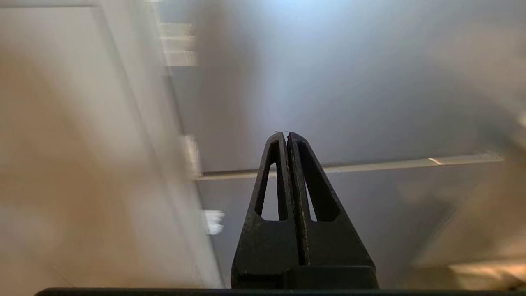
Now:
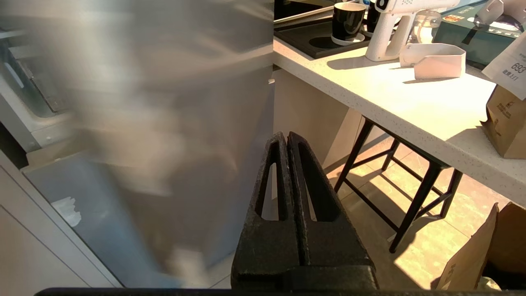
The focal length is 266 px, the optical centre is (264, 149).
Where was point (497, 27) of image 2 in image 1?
out of view
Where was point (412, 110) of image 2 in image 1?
out of view
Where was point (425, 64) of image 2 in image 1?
out of view
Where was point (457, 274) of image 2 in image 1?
out of view
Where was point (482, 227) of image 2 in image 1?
out of view
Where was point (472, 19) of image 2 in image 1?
out of view
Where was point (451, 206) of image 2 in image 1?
out of view
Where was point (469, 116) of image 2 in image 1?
out of view
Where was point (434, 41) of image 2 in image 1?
out of view
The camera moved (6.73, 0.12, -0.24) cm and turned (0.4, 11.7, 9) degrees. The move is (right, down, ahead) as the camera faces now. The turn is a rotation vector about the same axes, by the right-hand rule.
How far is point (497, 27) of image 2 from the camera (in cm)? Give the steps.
Same point in image 1: out of view, so can't triangulate
Depth by eye: about 65.4 cm
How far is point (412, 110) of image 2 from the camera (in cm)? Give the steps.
Same point in image 1: out of view, so can't triangulate
Depth by eye: about 55.4 cm
